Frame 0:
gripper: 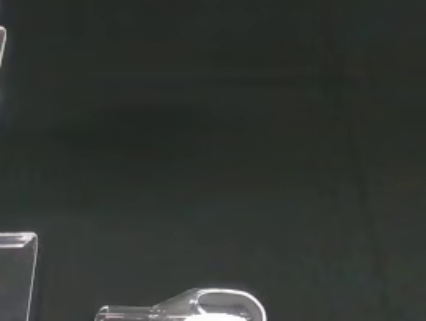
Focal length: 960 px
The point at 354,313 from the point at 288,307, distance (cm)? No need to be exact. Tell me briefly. I'd say 4 centimeters.
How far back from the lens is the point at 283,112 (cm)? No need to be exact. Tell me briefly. I'd say 77 centimeters.
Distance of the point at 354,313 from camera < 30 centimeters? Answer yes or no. no
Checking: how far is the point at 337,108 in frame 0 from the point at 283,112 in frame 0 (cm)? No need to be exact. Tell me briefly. I get 4 centimeters.
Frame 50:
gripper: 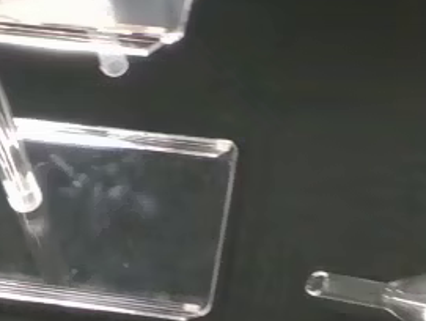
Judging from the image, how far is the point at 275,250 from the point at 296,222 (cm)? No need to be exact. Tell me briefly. Looks like 2 centimeters.
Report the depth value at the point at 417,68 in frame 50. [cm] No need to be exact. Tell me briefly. The depth is 52 centimeters.
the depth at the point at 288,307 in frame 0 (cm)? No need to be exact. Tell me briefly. Somewhere near 63 centimeters.
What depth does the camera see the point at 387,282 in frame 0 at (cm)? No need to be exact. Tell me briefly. It's about 65 centimeters away.
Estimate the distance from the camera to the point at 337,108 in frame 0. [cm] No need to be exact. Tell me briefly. Looks like 78 centimeters.
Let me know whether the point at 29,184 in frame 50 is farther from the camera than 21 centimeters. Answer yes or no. yes
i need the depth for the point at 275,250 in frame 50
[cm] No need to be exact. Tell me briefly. Its depth is about 46 centimeters.
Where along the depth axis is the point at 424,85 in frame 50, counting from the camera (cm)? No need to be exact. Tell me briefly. 51 centimeters.
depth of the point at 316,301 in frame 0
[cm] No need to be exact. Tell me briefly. Roughly 63 centimeters from the viewpoint.
